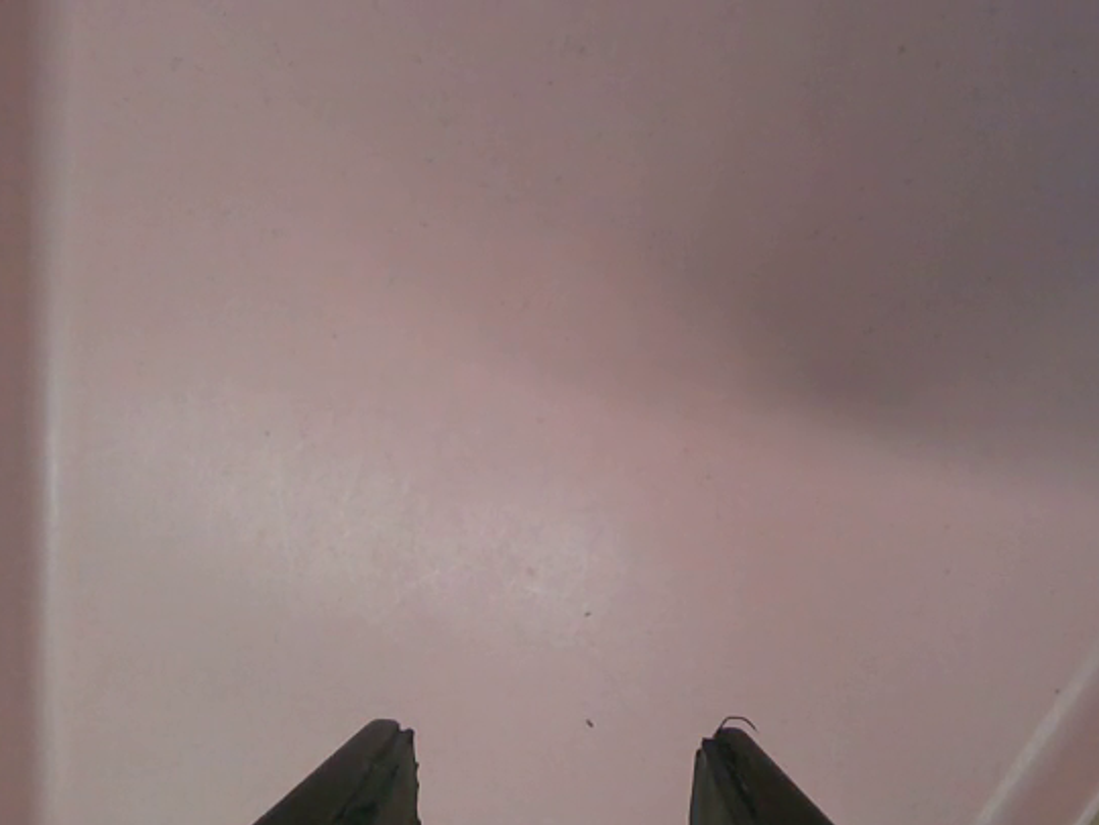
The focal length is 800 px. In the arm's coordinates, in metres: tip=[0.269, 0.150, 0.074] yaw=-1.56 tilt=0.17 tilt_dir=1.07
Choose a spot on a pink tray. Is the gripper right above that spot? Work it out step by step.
Pink tray: pixel (554, 386)
Going straight down, the gripper lands at: (611, 553)
Gap right in the image ≈ -0.011 m
Gap up in the image ≈ 0.032 m
Image right, in the arm's axes = (cos(yaw), sin(yaw)) = (cos(-1.56), sin(-1.56)) = (0.011, -1.000)
Image up, in the arm's axes = (-sin(yaw), cos(yaw)) = (1.000, 0.011)
Move = gap right × image right + gap up × image up = -0.011 × (0.011, -1.000) + 0.032 × (1.000, 0.011) = (0.032, 0.011) m
Target = tip + move = (0.269, 0.150) + (0.032, 0.011) = (0.301, 0.161) m
Distance to move = √(0.032² + 0.011²) = 0.034 m
Lined up (within 0.02 m)? 0.034 ≥ 0.02, so no
